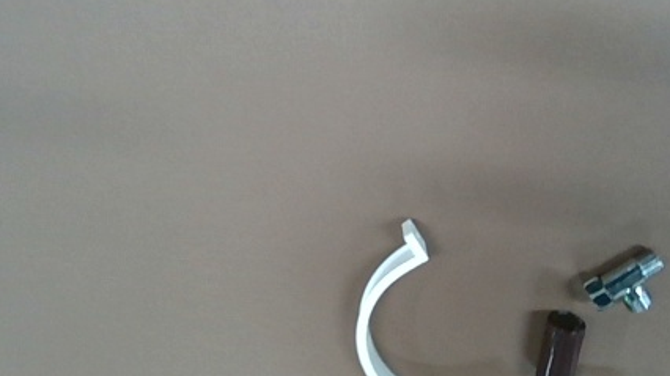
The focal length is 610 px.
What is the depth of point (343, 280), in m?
0.47
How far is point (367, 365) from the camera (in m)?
0.47
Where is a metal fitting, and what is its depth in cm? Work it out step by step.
Position in the image: (620, 285)
Opposite edges: (599, 306), (663, 267)
Apparent span = √((663 - 599)² + (306 - 267)²) = 75 px
Real span ≈ 5.5 cm
Depth = focal length · real span / apparent span = 610 · 5.5 / 75 = 44.7 cm
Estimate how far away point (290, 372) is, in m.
0.50
